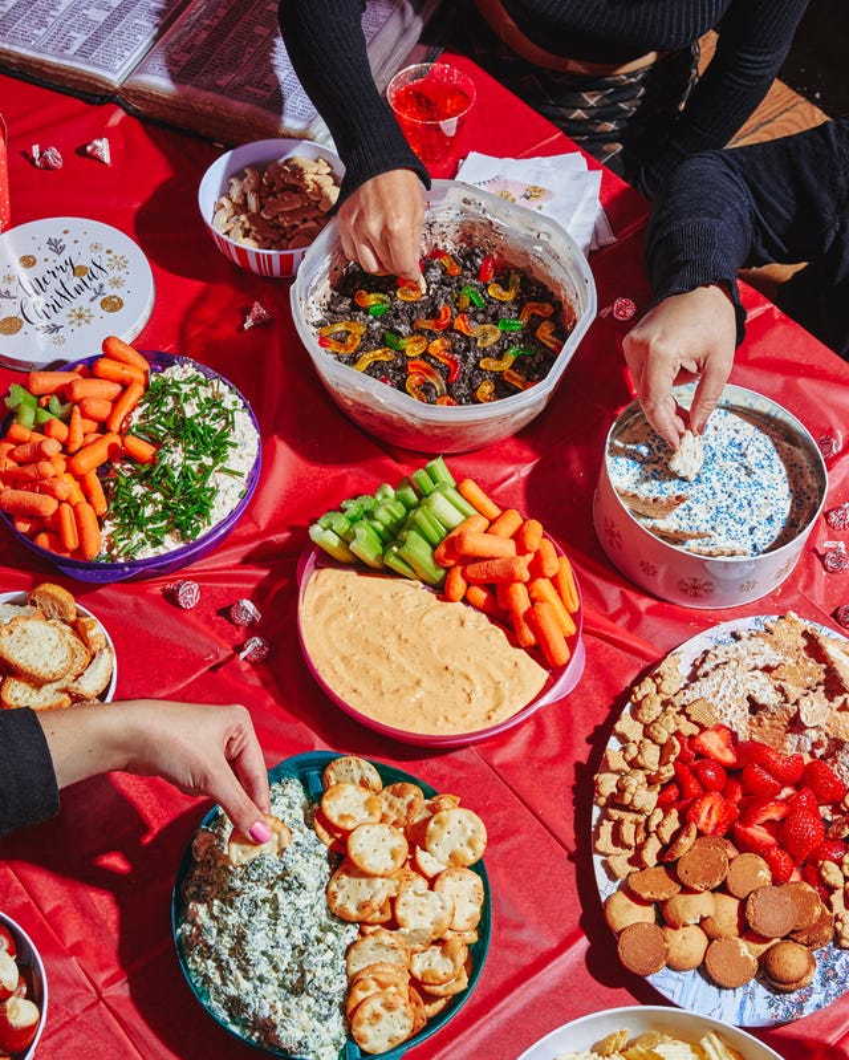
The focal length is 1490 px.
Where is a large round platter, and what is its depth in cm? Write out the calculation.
Pixel: (457, 739)
Edges: (300, 644), (555, 702)
Span in pixels = √((555 - 300)² + (702 - 644)²) = 262 px
Actual span ≈ 20.6 cm
Distance = focal length · actual span / span in pixels = 1490 · 20.6 / 262 = 117.2 cm
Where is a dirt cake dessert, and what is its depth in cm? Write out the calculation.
Pixel: (449, 329)
Edges: (311, 321), (568, 332)
Span in pixels = √((568 - 311)² + (332 - 321)²) = 257 px
Actual span ≈ 22.5 cm
Distance = focal length · actual span / span in pixels = 1490 · 22.5 / 257 = 130.4 cm
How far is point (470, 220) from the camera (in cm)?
134.7
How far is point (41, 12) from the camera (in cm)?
157.8
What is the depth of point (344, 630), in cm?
117.8
